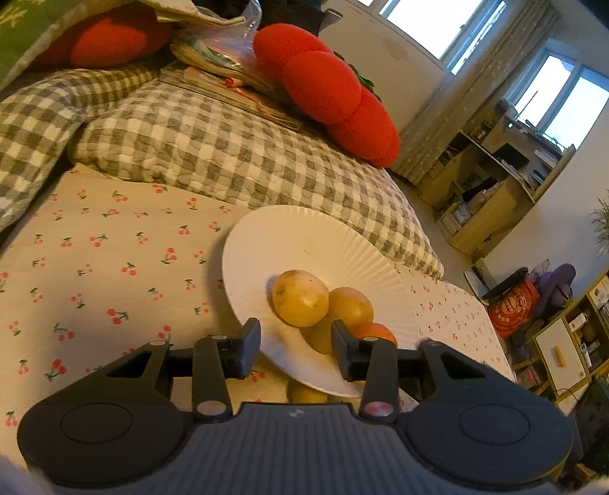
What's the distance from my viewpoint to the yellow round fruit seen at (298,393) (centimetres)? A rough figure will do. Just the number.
20
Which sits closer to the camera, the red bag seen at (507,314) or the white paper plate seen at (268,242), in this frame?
white paper plate
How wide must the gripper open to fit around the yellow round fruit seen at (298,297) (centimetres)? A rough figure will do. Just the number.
5
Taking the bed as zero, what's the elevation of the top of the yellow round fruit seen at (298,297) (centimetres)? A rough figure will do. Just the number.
5
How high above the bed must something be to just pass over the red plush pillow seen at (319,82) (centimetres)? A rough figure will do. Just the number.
20
